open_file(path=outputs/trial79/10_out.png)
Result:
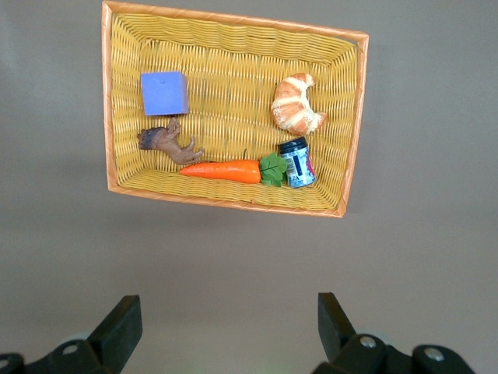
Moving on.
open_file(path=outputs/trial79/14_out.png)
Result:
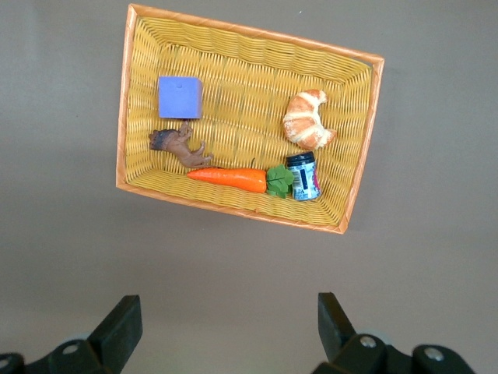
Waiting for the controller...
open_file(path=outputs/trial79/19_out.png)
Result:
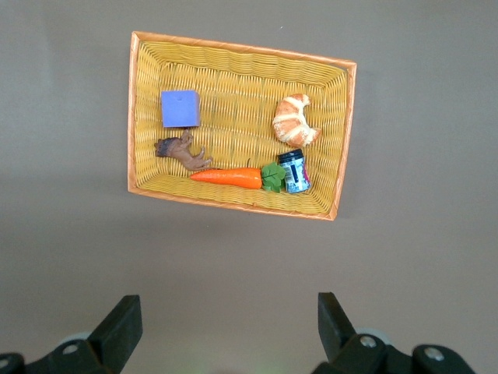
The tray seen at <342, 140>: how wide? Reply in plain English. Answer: The width of the tray seen at <342, 140> is 39.1cm.
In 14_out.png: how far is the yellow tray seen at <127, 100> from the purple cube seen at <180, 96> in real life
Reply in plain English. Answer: A straight line from the purple cube seen at <180, 96> to the yellow tray seen at <127, 100> would be 8.3cm long.
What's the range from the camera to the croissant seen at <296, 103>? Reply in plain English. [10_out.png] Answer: The distance between the lens and the croissant seen at <296, 103> is 47.3cm.
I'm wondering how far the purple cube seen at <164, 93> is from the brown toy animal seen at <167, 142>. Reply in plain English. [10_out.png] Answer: Measured in 3D, the distance from the brown toy animal seen at <167, 142> to the purple cube seen at <164, 93> is 8.2cm.
